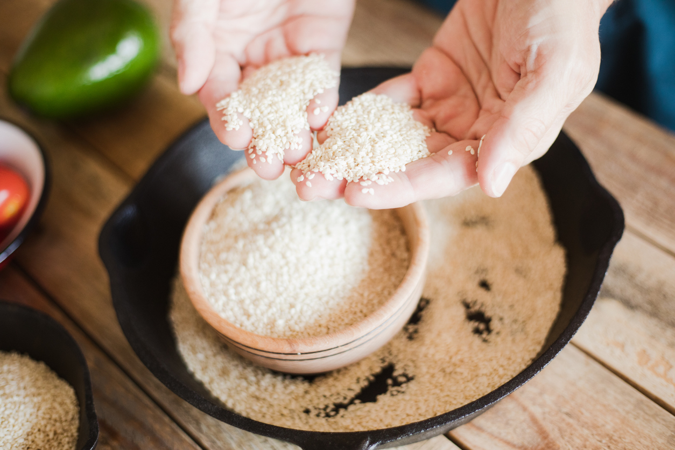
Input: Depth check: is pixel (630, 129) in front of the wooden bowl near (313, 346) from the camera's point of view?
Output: no
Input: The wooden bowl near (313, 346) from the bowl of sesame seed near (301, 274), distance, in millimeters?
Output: about 47 millimeters
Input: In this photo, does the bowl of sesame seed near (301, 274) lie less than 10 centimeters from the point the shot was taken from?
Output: no
